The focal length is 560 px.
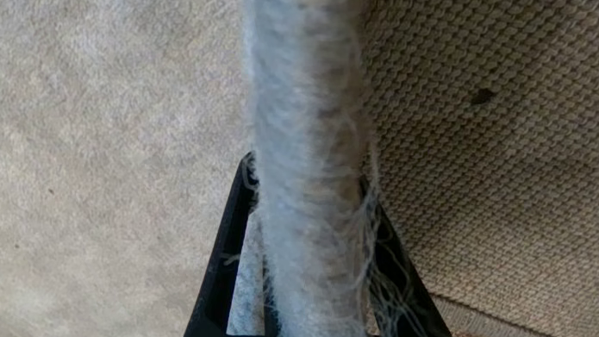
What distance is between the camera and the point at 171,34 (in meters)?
0.29

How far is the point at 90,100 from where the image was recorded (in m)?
0.34

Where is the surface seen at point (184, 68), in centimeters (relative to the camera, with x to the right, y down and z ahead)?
(-6.4, -5.4, 30.4)

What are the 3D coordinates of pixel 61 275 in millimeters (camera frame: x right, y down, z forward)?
(-223, 100, 503)

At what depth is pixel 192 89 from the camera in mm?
312

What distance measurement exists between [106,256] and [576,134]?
396 mm

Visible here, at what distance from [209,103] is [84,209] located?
0.558 ft

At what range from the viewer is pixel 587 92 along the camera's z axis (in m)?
0.14

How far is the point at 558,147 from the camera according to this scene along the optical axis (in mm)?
151

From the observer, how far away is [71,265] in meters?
0.49

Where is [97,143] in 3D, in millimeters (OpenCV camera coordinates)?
(-134, -17, 363)

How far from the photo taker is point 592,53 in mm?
135

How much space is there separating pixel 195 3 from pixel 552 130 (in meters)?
0.19

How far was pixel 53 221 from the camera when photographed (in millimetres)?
445

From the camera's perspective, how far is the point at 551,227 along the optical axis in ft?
0.55
